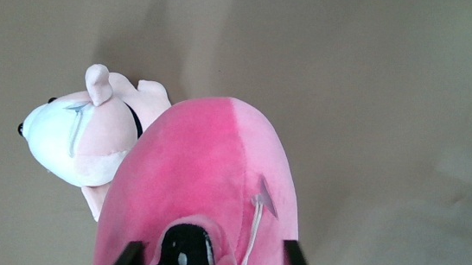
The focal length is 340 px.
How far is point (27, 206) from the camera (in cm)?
52.9
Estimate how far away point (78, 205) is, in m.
0.54
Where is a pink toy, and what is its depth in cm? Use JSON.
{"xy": [201, 191], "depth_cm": 16.2}
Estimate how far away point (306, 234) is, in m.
0.59
